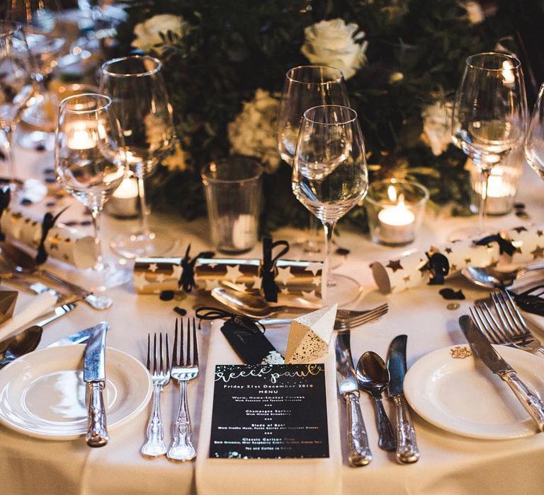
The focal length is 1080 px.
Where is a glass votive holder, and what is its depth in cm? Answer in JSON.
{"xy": [233, 202], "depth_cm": 133.1}
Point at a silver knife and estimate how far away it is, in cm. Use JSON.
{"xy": [351, 403], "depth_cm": 104.0}
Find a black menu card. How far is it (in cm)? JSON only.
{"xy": [269, 412], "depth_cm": 102.6}
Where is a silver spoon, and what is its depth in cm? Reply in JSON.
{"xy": [375, 389], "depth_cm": 106.5}
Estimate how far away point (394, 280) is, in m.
1.243
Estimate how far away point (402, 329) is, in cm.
118.3
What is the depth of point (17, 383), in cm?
107.1
